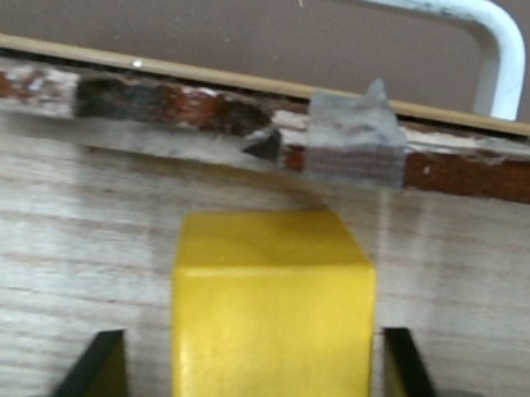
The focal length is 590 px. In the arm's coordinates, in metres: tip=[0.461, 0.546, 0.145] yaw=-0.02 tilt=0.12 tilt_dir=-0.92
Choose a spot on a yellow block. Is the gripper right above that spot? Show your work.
Yellow block: pixel (272, 332)
Spot straight below the gripper: (254, 351)
Error right in the image ≈ 0.004 m
Error up in the image ≈ 0.020 m
Image right, in the arm's axes = (cos(yaw), sin(yaw)) = (cos(-0.02), sin(-0.02)) = (1.000, -0.020)
Image up, in the arm's axes = (-sin(yaw), cos(yaw)) = (0.020, 1.000)
Move = error right * image right + error up * image up = 0.004 * (1.000, -0.020) + 0.020 * (0.020, 1.000) = (0.004, 0.020) m
New position = tip + move = (0.461, 0.546) + (0.004, 0.020) = (0.465, 0.566) m
Length of the move = sqrt(0.004^2 + 0.020^2) = 0.02040 m
Lined up (within 0.02 m)? 0.02040 >= 0.02, so no
